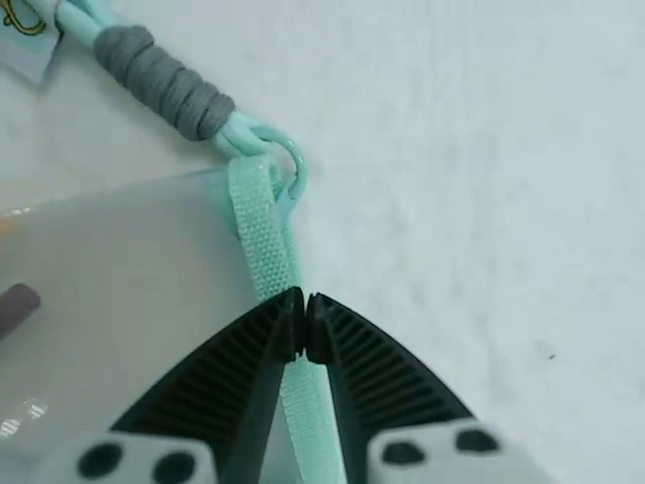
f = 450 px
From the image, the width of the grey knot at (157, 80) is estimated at 1.6 cm.
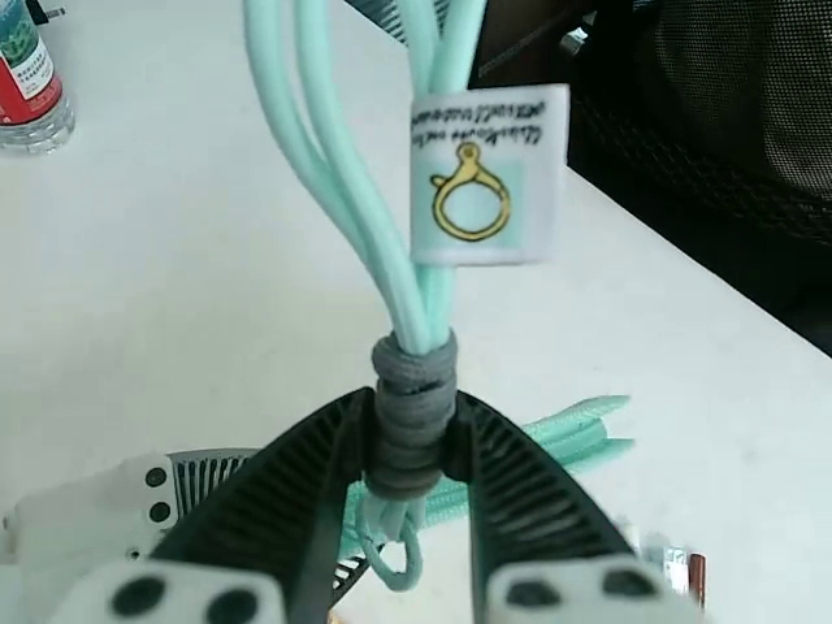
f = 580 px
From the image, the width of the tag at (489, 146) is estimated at 2.8 cm.
